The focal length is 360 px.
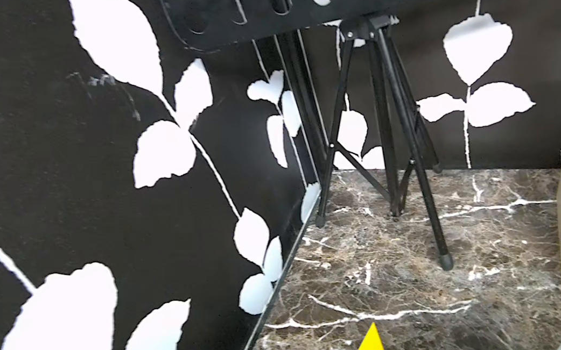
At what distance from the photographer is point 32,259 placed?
0.321m

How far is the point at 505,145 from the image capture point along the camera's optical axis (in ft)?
1.975

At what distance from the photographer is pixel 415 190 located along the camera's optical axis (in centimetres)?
62.7

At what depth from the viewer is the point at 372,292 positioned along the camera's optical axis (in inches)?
19.19

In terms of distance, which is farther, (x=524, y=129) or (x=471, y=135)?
(x=471, y=135)

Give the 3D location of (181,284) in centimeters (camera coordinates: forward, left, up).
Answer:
(44.7, 11.2, -12.3)

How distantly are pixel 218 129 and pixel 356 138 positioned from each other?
1.028 ft

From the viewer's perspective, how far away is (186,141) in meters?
0.466

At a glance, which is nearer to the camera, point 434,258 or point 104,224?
point 104,224

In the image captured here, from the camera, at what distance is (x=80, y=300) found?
1.145 feet

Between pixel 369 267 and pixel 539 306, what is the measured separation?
0.771 feet

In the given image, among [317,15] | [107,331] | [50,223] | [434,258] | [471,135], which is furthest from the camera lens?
[471,135]

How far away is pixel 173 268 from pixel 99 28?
0.760 ft

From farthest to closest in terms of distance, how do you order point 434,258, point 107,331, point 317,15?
point 434,258 → point 317,15 → point 107,331

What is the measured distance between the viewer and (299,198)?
711 millimetres

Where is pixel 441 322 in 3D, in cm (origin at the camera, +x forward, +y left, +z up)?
(41.4, -20.4, -17.6)

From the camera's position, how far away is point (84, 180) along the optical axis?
360mm

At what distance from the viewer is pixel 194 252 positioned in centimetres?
46.7

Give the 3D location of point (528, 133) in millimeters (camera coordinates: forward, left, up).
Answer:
(572, -434, 71)

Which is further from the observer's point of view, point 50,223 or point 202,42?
point 202,42

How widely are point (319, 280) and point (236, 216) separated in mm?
151

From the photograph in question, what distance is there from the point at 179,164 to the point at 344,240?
0.280 meters

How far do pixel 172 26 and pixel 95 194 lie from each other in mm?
172
